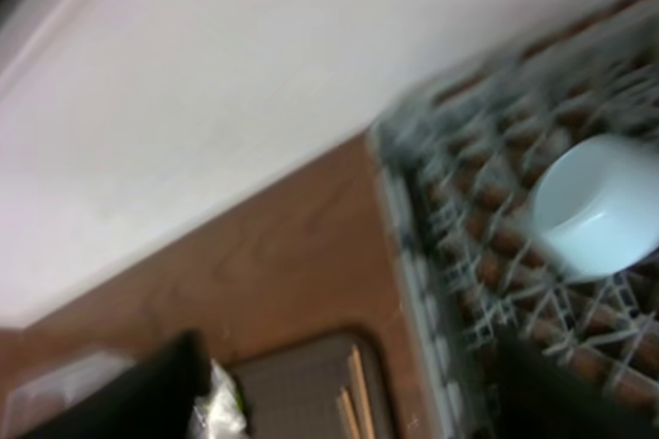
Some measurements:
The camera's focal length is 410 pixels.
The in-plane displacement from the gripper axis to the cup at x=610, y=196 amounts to 199 millimetres right and 44 millimetres down.
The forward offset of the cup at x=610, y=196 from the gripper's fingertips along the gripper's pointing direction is 203 millimetres.
